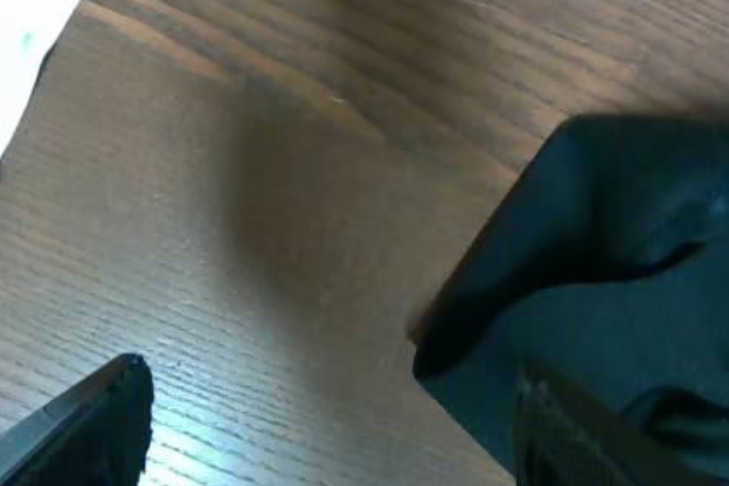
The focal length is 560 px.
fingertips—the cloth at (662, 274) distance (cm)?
That's about 17.6 centimeters.
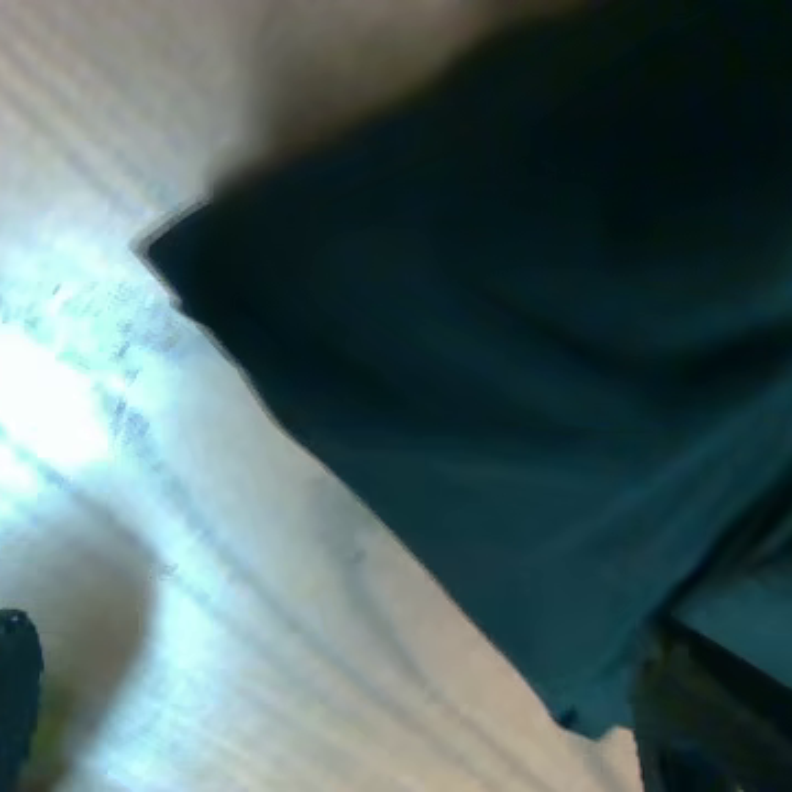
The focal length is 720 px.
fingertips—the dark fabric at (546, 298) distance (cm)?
That's about 14.1 centimeters.
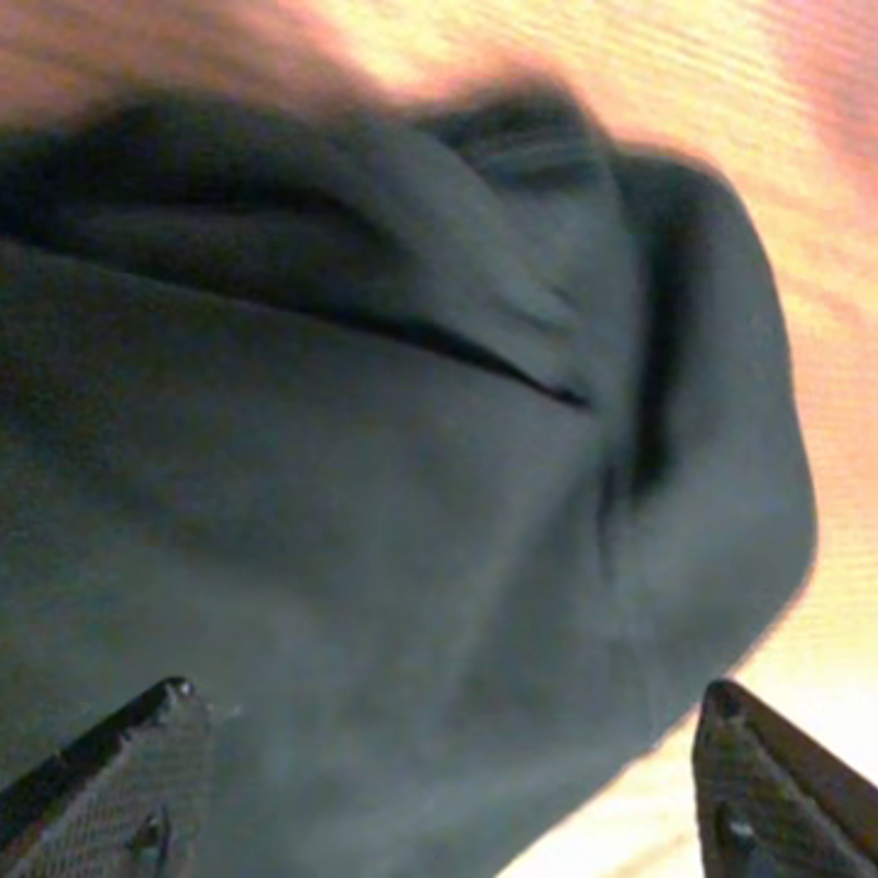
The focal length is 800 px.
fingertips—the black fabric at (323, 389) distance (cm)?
That's about 13.2 centimeters.
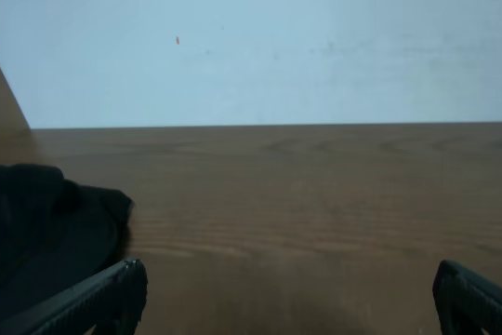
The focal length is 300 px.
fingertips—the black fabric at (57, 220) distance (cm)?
That's about 32.1 centimeters.
